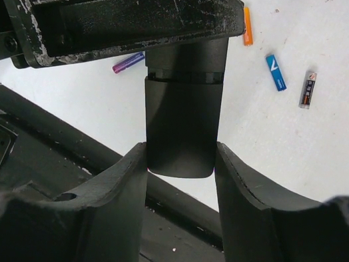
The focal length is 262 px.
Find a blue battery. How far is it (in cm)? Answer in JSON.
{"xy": [275, 72], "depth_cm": 30.2}
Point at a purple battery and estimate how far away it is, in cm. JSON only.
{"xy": [129, 63], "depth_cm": 32.3}
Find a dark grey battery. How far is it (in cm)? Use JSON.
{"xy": [307, 88], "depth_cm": 29.8}
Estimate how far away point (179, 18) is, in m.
0.099
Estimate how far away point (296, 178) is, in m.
0.314
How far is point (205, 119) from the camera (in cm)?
13.1
